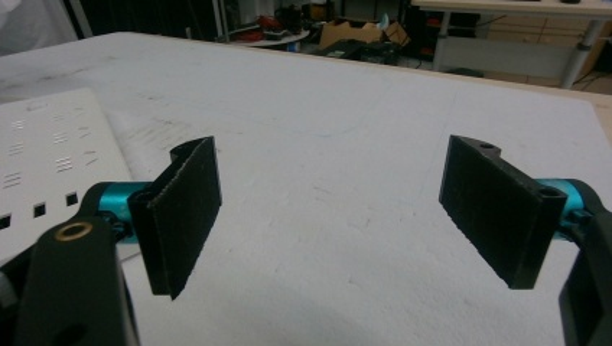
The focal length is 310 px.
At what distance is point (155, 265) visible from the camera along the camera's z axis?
0.073m

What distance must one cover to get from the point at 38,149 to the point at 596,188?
14.61 inches

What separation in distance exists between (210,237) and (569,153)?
0.272 meters

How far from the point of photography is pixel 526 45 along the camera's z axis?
1.483 m

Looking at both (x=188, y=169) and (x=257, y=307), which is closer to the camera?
(x=188, y=169)

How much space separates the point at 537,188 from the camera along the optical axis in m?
0.071

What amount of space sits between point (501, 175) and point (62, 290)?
0.313 feet

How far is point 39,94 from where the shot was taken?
0.366 m

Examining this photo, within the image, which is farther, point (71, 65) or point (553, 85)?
point (553, 85)

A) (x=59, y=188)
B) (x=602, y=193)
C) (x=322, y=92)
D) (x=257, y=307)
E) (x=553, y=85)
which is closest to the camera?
(x=257, y=307)

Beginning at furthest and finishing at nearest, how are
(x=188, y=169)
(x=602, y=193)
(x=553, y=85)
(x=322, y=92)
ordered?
1. (x=553, y=85)
2. (x=322, y=92)
3. (x=602, y=193)
4. (x=188, y=169)

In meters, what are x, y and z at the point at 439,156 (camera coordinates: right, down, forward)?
(0.103, -0.012, 0.242)

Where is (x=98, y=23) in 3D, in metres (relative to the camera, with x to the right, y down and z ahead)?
(-1.058, -0.762, 1.593)

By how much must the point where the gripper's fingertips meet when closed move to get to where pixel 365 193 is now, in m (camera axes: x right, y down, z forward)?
(0.031, 0.008, 0.095)

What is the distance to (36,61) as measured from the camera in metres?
0.484

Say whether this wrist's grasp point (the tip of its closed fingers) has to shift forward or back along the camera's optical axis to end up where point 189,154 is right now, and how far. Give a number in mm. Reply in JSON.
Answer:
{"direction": "back", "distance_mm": 22}

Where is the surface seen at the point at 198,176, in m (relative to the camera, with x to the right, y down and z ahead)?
(-0.032, 0.001, 0.094)

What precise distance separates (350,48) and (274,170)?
5.353ft

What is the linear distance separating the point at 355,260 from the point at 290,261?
0.034 metres

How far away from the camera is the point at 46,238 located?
0.063m

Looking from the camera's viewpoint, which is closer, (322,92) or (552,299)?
(552,299)

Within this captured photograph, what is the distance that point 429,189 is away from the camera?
8.26 inches

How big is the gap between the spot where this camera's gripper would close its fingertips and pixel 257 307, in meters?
0.070

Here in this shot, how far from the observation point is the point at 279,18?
306.2 centimetres

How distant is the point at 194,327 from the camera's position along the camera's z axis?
13.6cm

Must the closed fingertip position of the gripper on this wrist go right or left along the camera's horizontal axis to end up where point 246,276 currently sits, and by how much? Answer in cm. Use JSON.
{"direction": "left", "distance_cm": 3.9}

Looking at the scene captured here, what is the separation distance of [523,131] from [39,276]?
32.5cm
